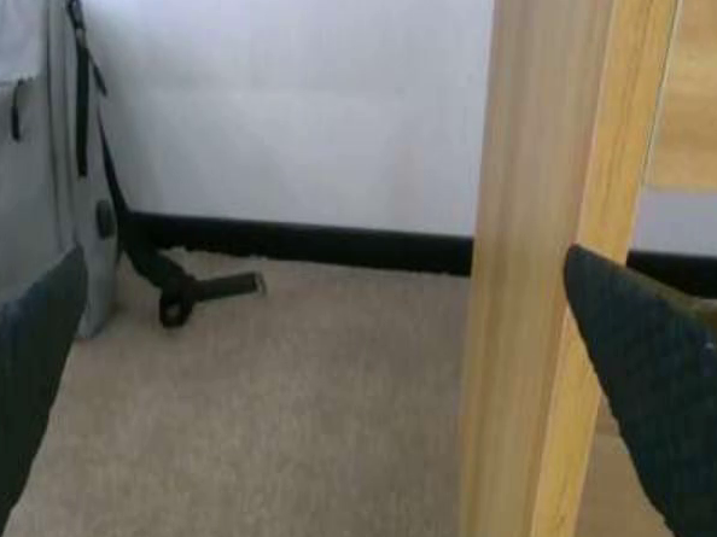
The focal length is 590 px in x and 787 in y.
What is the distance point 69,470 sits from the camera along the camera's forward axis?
0.656m

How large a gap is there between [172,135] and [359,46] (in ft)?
1.082

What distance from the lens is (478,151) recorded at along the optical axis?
90.4 cm

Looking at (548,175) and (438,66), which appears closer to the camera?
(548,175)

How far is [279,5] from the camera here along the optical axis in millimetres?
853

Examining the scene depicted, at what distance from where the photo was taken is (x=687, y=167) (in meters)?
0.203

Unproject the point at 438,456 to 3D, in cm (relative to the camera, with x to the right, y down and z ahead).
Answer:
(9.1, 16.7, 71.1)

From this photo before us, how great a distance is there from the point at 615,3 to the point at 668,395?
0.392 ft

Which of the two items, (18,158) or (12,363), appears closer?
(12,363)

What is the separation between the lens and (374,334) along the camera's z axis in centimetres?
87.3

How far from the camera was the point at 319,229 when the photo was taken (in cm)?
97.4

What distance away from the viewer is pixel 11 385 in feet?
0.289

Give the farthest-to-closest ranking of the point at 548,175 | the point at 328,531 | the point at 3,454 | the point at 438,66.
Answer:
the point at 438,66, the point at 328,531, the point at 548,175, the point at 3,454

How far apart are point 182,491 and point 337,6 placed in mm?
541

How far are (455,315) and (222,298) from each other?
14.27 inches

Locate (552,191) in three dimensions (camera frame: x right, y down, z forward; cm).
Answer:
(8.1, -2.5, 26.4)

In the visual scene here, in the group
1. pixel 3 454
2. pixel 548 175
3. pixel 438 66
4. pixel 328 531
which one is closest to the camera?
pixel 3 454

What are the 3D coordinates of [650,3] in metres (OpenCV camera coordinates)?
(0.086, -0.059, 0.187)

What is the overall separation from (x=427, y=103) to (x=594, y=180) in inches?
27.35

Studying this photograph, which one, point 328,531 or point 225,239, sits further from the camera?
point 225,239

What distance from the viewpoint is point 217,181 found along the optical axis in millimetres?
969

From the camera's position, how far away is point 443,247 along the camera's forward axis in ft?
3.149

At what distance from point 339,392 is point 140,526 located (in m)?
0.283
